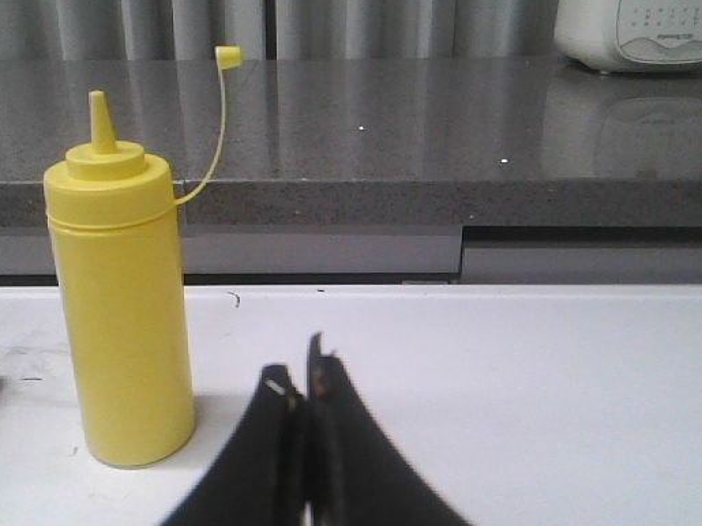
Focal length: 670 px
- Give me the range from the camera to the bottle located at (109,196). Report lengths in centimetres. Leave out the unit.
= 31.3
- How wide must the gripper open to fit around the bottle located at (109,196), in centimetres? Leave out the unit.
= 6.0
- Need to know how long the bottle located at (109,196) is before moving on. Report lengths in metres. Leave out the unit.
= 0.201
